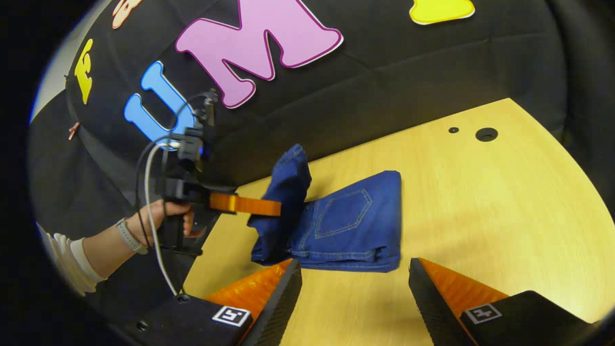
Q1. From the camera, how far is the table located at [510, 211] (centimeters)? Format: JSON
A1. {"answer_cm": 21.4}

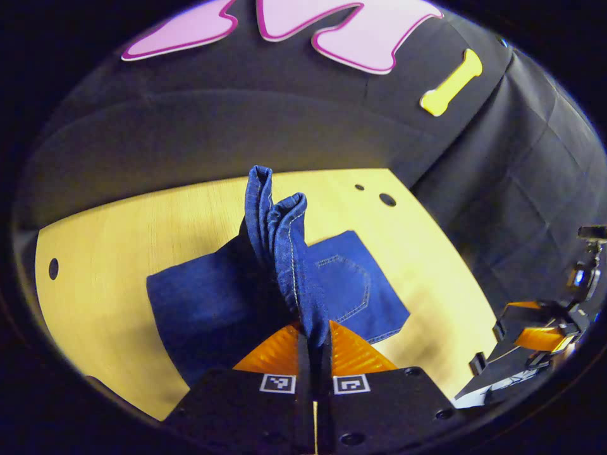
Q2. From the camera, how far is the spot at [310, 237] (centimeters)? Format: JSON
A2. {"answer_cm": 25.7}

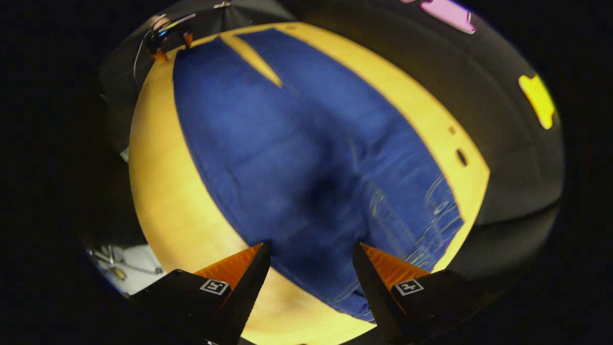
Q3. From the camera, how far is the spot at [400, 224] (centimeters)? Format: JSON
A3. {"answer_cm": 17.7}

